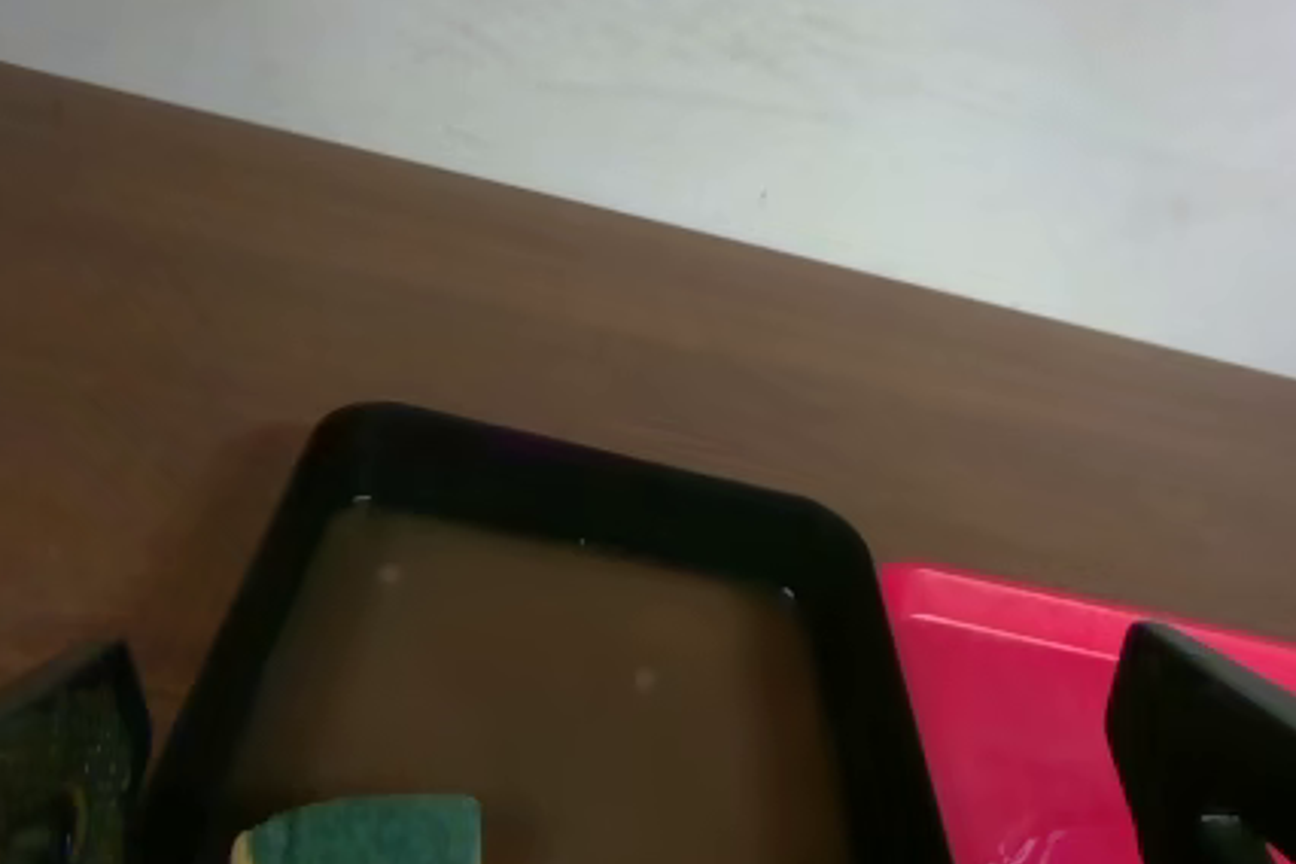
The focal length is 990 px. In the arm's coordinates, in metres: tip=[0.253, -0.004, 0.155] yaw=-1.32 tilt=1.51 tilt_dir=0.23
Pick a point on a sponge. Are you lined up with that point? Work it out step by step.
Sponge: at (372, 835)
Where the gripper would land if lowered straight down: below the image
Gap right in the image ≈ -0.020 m
Gap up in the image ≈ 0.066 m
Image right, in the arm's axes = (cos(yaw), sin(yaw)) = (cos(-1.32), sin(-1.32)) = (0.248, -0.969)
Image up, in the arm's axes = (-sin(yaw), cos(yaw)) = (0.969, 0.248)
Move = gap right × image right + gap up × image up = -0.020 × (0.248, -0.969) + 0.066 × (0.969, 0.248) = (0.059, 0.036) m
Goal = tip + move = (0.253, -0.004) + (0.059, 0.036) = (0.312, 0.032) m
Distance to move = √(0.059² + 0.036²) = 0.069 m
Lined up (within 0.02 m)? 0.069 ≥ 0.02, so no
